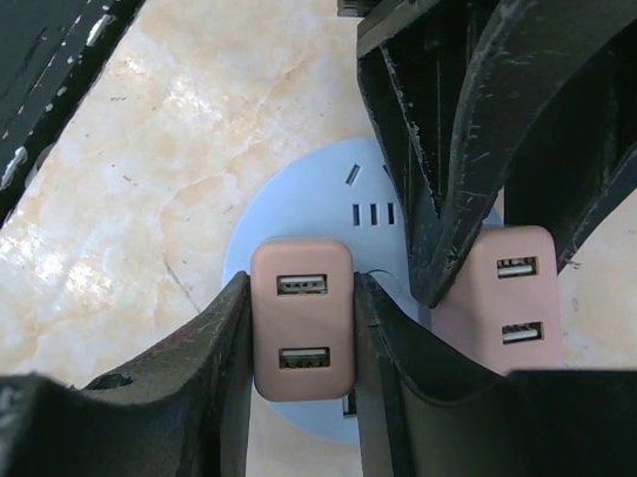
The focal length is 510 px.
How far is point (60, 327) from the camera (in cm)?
20.0
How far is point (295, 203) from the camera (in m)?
0.18
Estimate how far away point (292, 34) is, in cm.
20.7
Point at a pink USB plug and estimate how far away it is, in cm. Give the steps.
Position in the image: (496, 315)
Opposite edges: (438, 305), (558, 296)
Apparent size = sqrt((558 - 438)**2 + (305 - 296)**2) = 120 px
Physical size ~ 3.3 cm
Distance = focal length * physical size / apparent size = 510 * 3.3 / 120 = 14.0 cm
